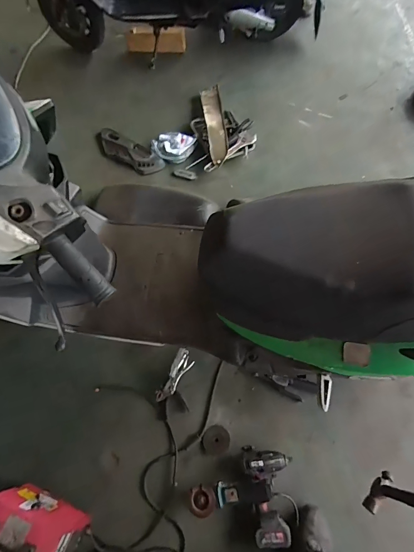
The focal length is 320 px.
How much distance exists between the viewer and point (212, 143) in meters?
1.704

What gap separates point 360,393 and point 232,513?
0.601m

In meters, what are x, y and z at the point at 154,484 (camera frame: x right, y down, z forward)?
(-0.183, 0.727, 1.121)

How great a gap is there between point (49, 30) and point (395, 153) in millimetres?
2305

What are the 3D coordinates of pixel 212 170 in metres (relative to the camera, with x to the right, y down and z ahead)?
(0.028, -0.550, 1.675)

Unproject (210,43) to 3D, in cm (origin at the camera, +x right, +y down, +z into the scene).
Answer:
(2.2, -142.3, 196.4)

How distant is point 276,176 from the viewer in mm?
1697

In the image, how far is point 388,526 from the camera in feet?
3.269

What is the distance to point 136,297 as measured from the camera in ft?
3.466

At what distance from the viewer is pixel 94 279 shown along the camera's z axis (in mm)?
454

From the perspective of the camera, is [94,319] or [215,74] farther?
[215,74]

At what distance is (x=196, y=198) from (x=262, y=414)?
0.916 meters

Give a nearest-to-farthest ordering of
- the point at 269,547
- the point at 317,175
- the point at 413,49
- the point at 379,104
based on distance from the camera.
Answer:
the point at 269,547 < the point at 317,175 < the point at 379,104 < the point at 413,49

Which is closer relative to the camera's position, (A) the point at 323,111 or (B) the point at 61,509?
(B) the point at 61,509

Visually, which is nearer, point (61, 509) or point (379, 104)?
point (61, 509)

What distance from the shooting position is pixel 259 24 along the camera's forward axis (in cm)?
193.2

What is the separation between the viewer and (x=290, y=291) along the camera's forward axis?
619 millimetres

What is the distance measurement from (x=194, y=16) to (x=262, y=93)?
22.60 inches

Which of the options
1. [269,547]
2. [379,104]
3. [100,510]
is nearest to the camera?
[269,547]

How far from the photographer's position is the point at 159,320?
1.035 metres

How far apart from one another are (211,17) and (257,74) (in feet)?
1.312

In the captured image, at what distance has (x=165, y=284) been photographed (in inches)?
41.81

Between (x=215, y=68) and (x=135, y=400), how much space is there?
6.455ft
